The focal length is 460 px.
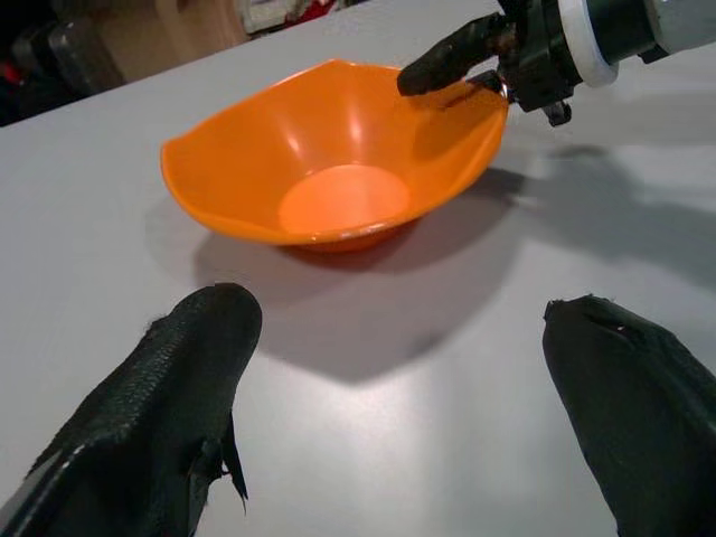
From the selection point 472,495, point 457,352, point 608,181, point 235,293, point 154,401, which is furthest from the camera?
point 608,181

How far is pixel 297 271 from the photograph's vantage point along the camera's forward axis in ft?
0.919

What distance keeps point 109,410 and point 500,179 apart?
0.296m

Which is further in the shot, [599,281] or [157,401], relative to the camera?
[599,281]

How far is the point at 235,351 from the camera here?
88 millimetres

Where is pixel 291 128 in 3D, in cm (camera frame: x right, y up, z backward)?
(-5.4, 10.6, -34.6)

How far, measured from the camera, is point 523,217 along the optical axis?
286mm

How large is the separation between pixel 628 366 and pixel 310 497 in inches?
6.02

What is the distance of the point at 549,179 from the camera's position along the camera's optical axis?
1.007 ft

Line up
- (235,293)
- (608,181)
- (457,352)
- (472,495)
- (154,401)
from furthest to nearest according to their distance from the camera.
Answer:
(608,181) > (457,352) > (472,495) > (235,293) > (154,401)

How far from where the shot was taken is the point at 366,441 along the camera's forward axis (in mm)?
201

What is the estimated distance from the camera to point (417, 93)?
11.60 inches

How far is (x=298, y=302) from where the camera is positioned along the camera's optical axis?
262 mm

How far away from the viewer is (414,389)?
0.215 meters

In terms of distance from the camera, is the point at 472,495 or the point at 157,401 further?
the point at 472,495

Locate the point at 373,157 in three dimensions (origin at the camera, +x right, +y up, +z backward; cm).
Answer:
(0.8, 8.4, -34.6)

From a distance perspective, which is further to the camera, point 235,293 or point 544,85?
point 544,85

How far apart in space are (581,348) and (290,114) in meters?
0.305

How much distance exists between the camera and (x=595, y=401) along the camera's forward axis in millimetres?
82

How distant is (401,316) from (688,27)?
0.598ft

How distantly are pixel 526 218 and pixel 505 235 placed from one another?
20 mm

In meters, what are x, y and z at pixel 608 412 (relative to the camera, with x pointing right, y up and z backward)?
(0.042, -0.025, -0.078)

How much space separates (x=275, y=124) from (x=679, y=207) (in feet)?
0.896
